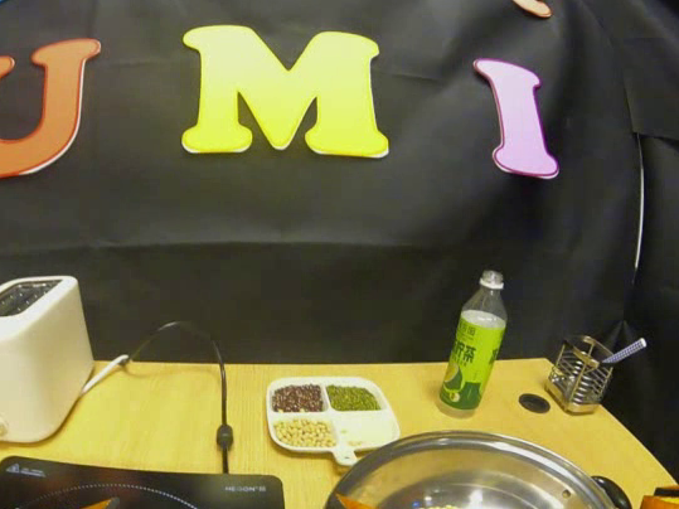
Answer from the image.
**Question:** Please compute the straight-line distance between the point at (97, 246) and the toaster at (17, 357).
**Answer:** 32.6 cm

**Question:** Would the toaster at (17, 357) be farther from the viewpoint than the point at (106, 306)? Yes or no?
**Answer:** No

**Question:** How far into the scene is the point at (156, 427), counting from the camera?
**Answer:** 37.7 cm

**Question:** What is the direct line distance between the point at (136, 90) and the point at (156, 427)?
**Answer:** 58.5 cm

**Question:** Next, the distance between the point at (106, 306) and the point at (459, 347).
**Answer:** 54.9 cm

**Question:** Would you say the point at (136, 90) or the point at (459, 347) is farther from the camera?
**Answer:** The point at (136, 90)

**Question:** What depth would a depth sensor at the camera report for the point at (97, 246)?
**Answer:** 56.9 cm

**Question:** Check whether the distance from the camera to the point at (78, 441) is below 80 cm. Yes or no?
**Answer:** Yes

